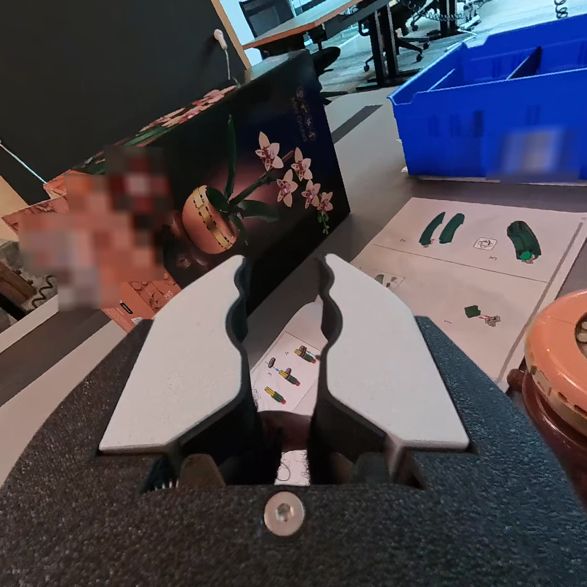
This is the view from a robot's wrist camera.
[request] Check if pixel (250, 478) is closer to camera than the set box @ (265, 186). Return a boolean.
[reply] True
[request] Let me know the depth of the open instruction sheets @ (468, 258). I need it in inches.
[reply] Estimated at 12.4 inches.
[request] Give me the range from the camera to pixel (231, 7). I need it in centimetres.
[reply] 438.2 centimetres.
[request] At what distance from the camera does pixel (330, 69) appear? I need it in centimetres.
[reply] Pixel (330, 69) sits about 423.7 centimetres away.
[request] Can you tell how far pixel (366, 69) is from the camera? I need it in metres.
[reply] The camera is 3.607 metres from pixel (366, 69).
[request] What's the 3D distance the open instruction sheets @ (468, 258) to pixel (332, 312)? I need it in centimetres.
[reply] Close to 26.5 centimetres.
